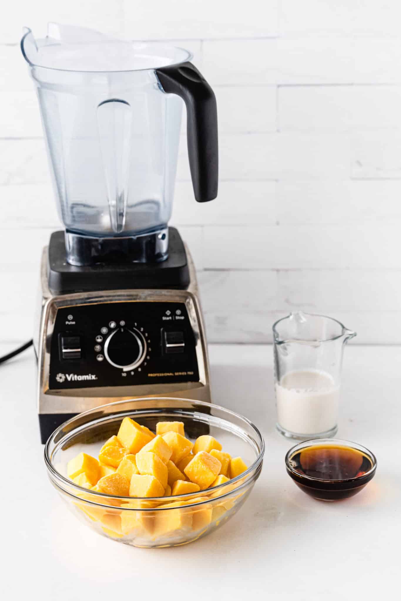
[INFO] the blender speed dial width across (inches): 2
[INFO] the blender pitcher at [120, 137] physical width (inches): 7
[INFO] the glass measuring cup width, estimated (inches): 3
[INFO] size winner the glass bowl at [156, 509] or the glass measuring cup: glass bowl
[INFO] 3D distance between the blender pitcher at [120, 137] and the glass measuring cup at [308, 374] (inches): 13
